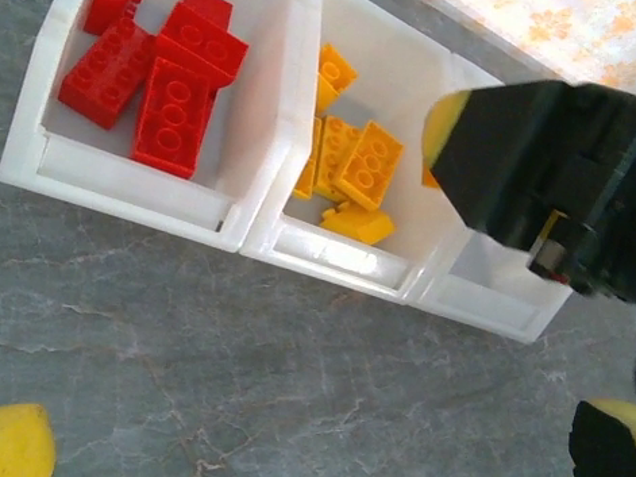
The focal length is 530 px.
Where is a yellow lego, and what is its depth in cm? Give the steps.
Location: (363, 176)
Endpoints: (349, 152), (390, 177)
Size in pixels = sqrt((390 - 349)^2 + (177 - 152)^2) = 48 px
Actual size ≈ 3.4 cm
Distance from the camera = focal length * actual size / size in pixels = 530 * 3.4 / 48 = 37.5 cm
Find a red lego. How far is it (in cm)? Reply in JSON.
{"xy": [99, 88], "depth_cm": 28.5}
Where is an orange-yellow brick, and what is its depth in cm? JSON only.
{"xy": [339, 135], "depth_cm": 38.4}
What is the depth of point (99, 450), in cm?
24.2
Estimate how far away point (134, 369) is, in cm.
26.3
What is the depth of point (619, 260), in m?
0.178
